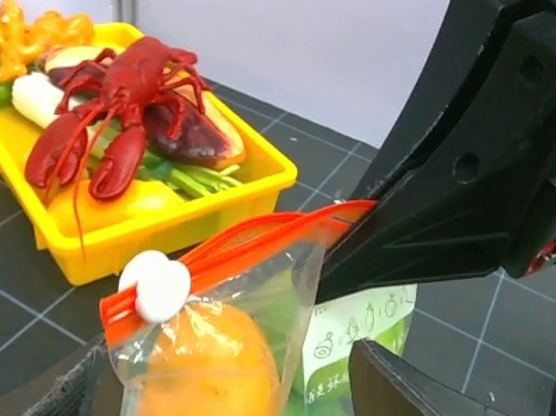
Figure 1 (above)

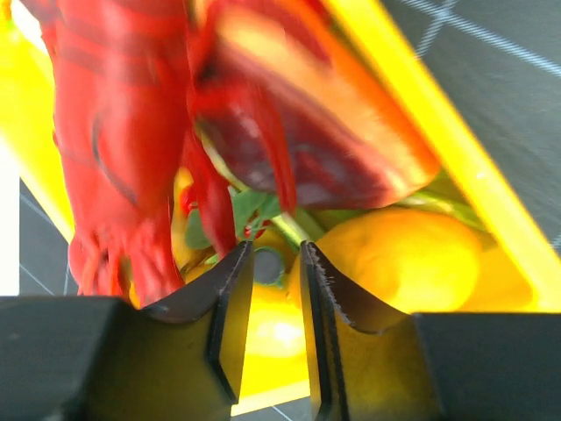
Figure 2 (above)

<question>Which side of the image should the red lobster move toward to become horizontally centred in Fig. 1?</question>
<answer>right</answer>
